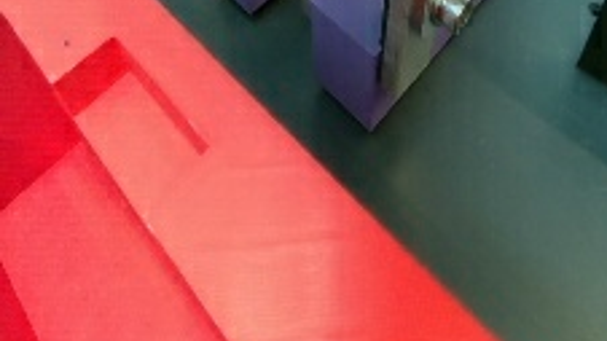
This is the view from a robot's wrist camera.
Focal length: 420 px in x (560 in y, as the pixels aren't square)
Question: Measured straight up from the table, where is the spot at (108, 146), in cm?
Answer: Approx. 4.4cm

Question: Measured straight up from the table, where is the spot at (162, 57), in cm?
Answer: Approx. 5.4cm

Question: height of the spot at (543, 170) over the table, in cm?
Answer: Approx. 0.0cm

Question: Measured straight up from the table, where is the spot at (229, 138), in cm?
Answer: Approx. 5.4cm

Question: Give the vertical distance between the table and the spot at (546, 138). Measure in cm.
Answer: Approx. 0.0cm

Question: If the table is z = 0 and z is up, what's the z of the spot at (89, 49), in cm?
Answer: Approx. 5.4cm

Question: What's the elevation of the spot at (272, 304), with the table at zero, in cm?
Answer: Approx. 5.3cm

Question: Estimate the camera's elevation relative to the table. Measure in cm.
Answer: Approx. 12.6cm

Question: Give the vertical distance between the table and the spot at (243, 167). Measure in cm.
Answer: Approx. 5.3cm

